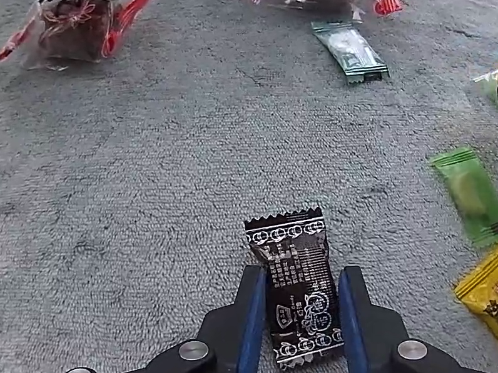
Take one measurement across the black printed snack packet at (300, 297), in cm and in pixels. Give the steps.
Physical span ≈ 5.1 cm
Opposite edges: (281, 213), (315, 359)
Span in the image = sqrt((315 - 281)^2 + (359 - 213)^2) = 150 px
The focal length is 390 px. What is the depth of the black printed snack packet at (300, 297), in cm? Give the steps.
Distance = focal length * physical span / span in the image = 390 * 5.1 / 150 = 13.3 cm
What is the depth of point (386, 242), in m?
0.143
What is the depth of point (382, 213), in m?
0.149
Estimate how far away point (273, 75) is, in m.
0.177
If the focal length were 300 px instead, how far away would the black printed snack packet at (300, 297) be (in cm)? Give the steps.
Distance = focal length * physical span / span in the image = 300 * 5.1 / 150 = 10.2 cm
